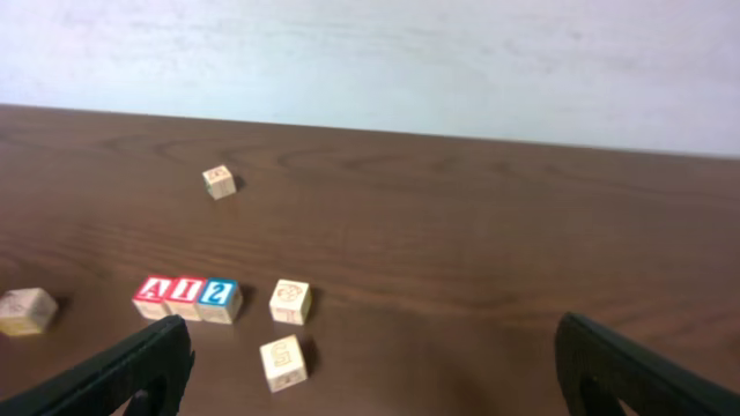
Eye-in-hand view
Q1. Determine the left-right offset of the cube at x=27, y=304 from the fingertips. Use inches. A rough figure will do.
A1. 12 in left, more or less.

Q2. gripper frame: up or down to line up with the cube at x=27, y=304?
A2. Shift down.

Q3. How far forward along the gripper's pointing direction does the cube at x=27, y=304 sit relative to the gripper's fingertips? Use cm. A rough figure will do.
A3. The cube at x=27, y=304 is 20 cm ahead.

